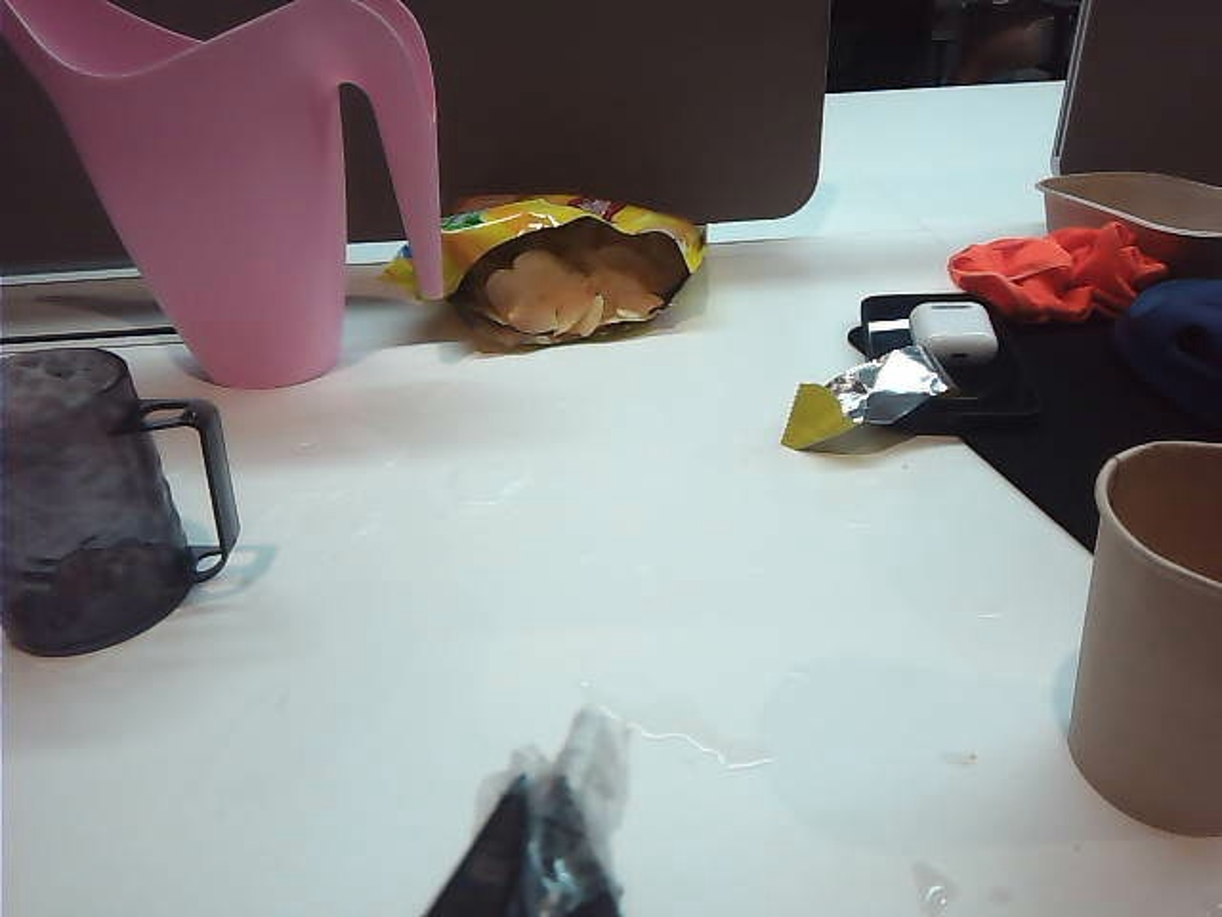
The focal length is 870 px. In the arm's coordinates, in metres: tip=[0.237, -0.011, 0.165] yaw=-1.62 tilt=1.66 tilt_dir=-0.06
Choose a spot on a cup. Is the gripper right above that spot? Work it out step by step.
Cup: pixel (1148, 696)
Going straight down, the gripper lands: below the image
Error right in the image ~ 0.143 m
Error up in the image ~ 0.113 m
Image right, in the arm's axes = (cos(yaw), sin(yaw)) = (cos(-1.62), sin(-1.62)) = (-0.049, -0.999)
Image up, in the arm's axes = (-sin(yaw), cos(yaw)) = (0.999, -0.049)
Move = error right * image right + error up * image up = 0.143 * (-0.049, -0.999) + 0.113 * (0.999, -0.049) = (0.106, -0.148) m
Goal = tip + move = (0.237, -0.011) + (0.106, -0.148) = (0.343, -0.159) m
Length of the move = sqrt(0.106**2 + (-0.148)**2) = 0.182 m
Lined up (within 0.02 m)? 0.182 >= 0.02, so no
